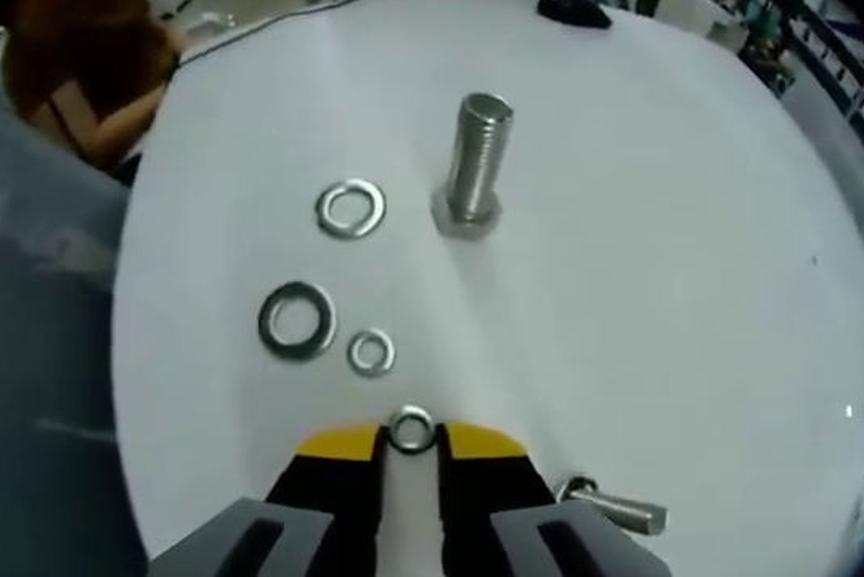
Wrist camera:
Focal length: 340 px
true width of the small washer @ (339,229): 0.035m
